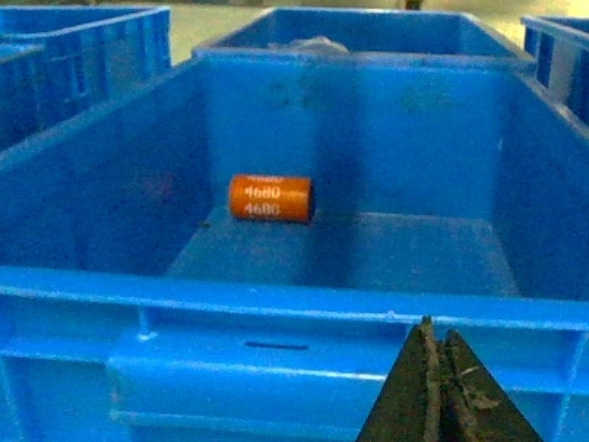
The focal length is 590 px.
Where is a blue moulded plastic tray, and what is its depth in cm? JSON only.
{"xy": [105, 344], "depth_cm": 19.1}
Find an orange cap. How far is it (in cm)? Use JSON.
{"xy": [257, 198], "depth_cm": 56.4}
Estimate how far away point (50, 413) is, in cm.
20.8
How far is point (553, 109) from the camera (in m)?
0.433
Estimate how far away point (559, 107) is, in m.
0.439
